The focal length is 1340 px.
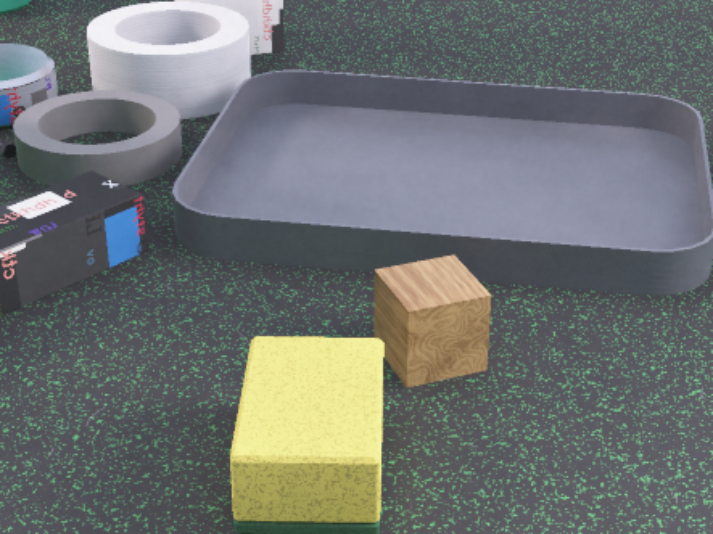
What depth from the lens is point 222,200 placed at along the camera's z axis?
2.737ft

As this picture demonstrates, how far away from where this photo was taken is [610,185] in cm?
85.4

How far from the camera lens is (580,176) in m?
0.867

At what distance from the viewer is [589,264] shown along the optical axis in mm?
736

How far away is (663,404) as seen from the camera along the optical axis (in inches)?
25.50

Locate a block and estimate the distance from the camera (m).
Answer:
(432, 320), 0.647 m

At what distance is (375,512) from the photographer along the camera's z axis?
557 millimetres

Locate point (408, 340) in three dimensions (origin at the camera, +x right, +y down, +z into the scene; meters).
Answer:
(0.025, 0.035, 0.647)

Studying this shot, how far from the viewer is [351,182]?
85.7 cm

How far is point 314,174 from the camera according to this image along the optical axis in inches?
34.14
